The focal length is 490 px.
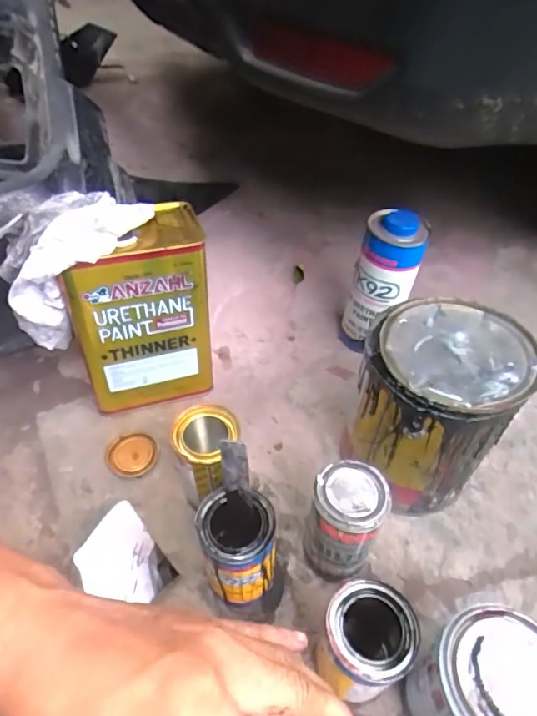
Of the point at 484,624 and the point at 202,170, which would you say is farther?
the point at 202,170

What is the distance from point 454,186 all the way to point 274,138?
18.89 inches

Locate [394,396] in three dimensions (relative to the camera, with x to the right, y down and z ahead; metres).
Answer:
(0.118, 0.036, 0.454)

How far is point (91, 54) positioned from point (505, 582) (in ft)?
5.047

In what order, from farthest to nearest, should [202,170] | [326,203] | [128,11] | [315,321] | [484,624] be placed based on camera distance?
[128,11]
[202,170]
[326,203]
[315,321]
[484,624]

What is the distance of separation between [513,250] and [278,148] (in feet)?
2.182

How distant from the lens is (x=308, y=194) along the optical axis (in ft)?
3.634

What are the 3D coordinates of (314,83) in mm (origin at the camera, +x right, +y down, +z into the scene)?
(47, -279, 493)

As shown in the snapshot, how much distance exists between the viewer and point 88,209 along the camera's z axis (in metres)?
0.520

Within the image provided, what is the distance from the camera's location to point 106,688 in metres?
0.197

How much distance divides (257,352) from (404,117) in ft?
1.278

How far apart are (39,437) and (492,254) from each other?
2.757 feet

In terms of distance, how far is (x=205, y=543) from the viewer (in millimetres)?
433

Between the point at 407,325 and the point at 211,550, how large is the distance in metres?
0.292

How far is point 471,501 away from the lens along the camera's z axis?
596mm

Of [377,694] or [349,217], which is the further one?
[349,217]

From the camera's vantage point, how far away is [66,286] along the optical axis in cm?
52.8

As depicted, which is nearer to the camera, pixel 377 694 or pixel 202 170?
pixel 377 694

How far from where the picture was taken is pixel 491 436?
47.0 cm

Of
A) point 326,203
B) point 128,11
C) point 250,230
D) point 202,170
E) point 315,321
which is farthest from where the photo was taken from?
point 128,11

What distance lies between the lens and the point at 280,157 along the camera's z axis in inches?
51.55

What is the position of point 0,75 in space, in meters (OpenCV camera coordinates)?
(-0.753, -0.793, 1.363)

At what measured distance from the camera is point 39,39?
2.342ft
